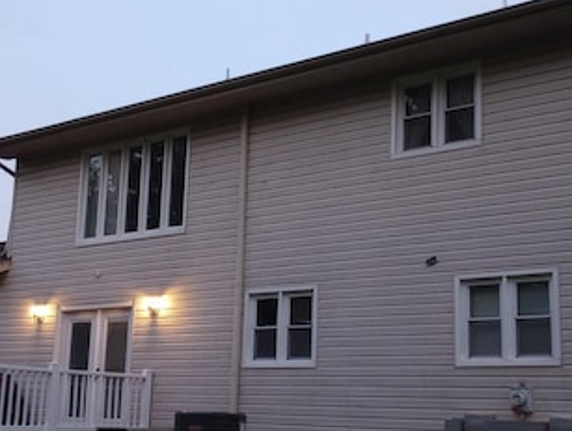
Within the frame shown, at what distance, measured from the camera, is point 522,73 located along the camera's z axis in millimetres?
11716

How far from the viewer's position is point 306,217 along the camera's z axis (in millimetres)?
13377

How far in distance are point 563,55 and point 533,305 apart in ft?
9.72

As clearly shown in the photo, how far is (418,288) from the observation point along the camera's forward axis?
12002mm

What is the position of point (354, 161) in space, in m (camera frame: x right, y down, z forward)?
(0.93, -0.73, 13.07)

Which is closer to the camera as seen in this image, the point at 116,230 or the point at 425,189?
the point at 425,189

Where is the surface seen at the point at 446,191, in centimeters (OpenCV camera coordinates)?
(199, -30, 1204)

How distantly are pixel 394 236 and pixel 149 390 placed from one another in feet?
15.5

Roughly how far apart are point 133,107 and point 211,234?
2336mm

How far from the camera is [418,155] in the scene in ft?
40.8

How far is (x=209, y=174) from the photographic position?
48.3ft

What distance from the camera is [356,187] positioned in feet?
42.5

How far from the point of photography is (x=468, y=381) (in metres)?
11.3

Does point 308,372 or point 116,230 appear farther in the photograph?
point 116,230

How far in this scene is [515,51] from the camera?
38.8 ft

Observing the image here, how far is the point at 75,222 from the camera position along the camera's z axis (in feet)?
53.6

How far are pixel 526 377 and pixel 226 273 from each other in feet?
16.0

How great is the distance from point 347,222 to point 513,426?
3.59 m

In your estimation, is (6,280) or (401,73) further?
(6,280)

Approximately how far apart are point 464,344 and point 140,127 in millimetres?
6789

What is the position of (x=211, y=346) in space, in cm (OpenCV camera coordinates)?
(-109, 190, 1394)
